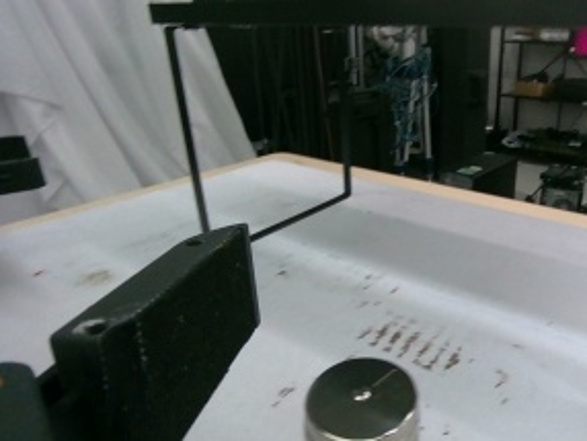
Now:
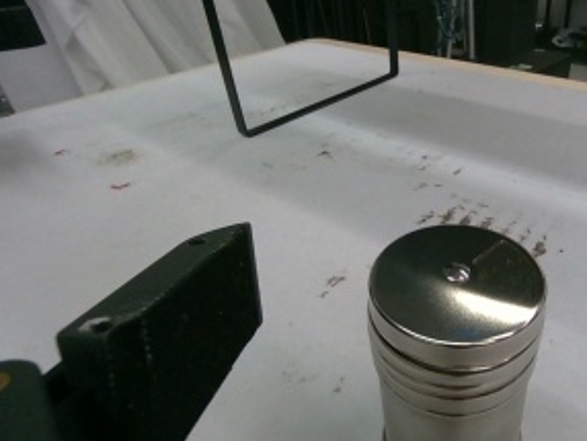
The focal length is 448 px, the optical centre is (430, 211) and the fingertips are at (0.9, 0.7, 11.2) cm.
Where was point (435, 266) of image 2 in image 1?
[348, 389]
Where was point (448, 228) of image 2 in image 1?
[362, 361]
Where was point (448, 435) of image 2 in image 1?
out of view
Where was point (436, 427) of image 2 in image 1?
out of view
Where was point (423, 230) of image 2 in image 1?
[345, 362]
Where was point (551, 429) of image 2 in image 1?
out of view
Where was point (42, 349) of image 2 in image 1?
out of view
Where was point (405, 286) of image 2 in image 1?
[327, 402]
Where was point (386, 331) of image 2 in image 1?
[315, 434]
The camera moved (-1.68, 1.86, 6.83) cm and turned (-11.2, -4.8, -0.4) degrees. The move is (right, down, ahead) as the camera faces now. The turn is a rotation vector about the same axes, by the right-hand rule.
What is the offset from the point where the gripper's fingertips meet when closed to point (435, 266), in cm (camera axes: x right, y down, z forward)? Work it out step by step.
Match in image 1: (348, 389)
Lens distortion: small
Without the rotation = (348, 389) rotated by (11.2, 4.8, 0.4) degrees = (389, 292)
Disparity in x = 389 - 435 = -46 px
Pixels from centre = 389 - 430 = -41 px
Depth = (focal length × move right - pixels from centre × move ahead) / disparity = (448 × (-1.68) - (-41) × 6.83) / (-46) = (-752.64 - (-280.03)) / (-46) = -472.61 / (-46) = 10.3 cm
Right of the camera = (x - centre x) × depth / focal length = (435 - 430) × 10.3 / 448 = 0.1 cm
Down from the camera = (y - centre y) × depth / focal length = (266 - 211) × 10.3 / 448 = 1.3 cm
Offset = (right, down, depth) - fingertips = (0.1, 1.3, 10.3) - (0.9, 0.7, 11.2) = (-0.8, 0.6, -0.9) cm
Between the fingers? yes
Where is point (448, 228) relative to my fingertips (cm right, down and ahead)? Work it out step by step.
Match in image 1: (362, 361)
Lens distortion: small
Without the rotation = (362, 361) rotated by (11.2, 4.8, 0.4) degrees = (402, 267)
Disparity in x = 402 - 448 = -46 px
Pixels from centre = 402 - 430 = -28 px
Depth = (focal length × move right - pixels from centre × move ahead) / disparity = (448 × (-1.68) - (-28) × 6.83) / (-46) = (-752.64 - (-191.24)) / (-46) = -561.4 / (-46) = 12.2 cm
Right of the camera = (x - centre x) × depth / focal length = (448 - 430) × 12.2 / 448 = 0.5 cm
Down from the camera = (y - centre y) × depth / focal length = (228 - 211) × 12.2 / 448 = 0.5 cm
Offset = (right, down, depth) - fingertips = (0.5, 0.5, 12.2) - (0.9, 0.7, 11.2) = (-0.4, -0.2, 1.0) cm
Between the fingers? maybe
